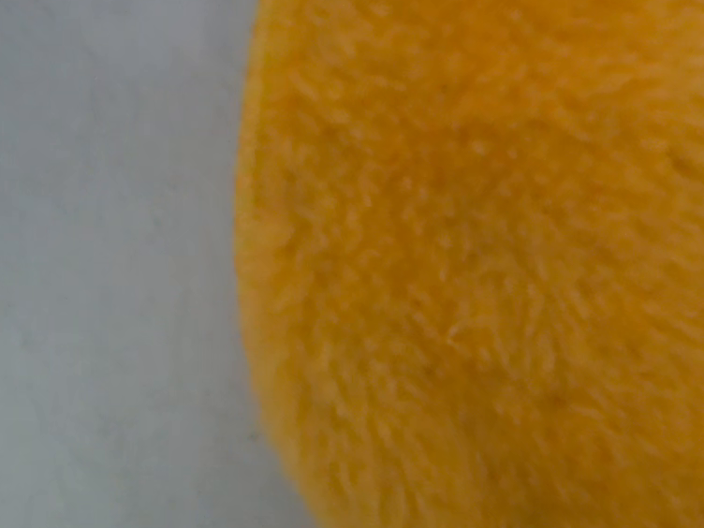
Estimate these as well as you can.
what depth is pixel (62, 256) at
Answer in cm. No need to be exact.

8cm

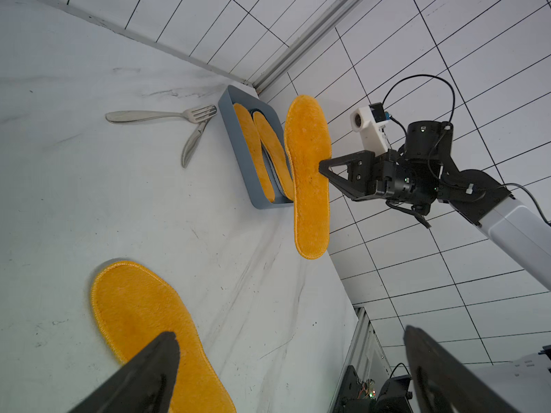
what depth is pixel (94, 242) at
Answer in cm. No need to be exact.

25cm

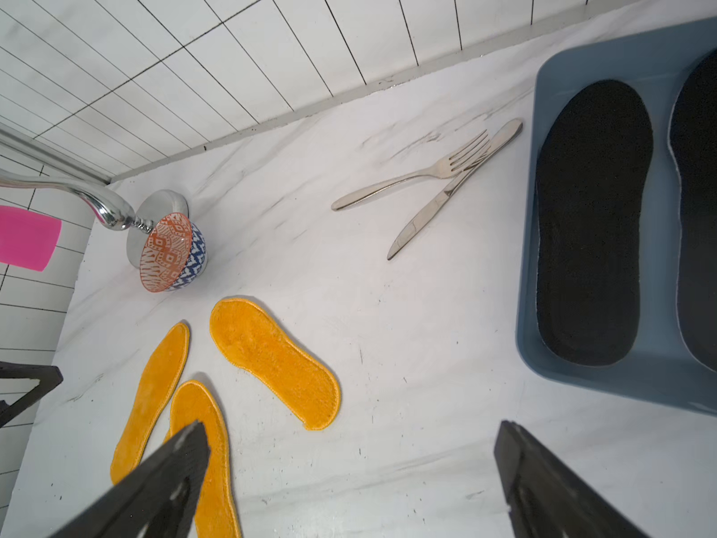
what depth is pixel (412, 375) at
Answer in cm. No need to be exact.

30cm

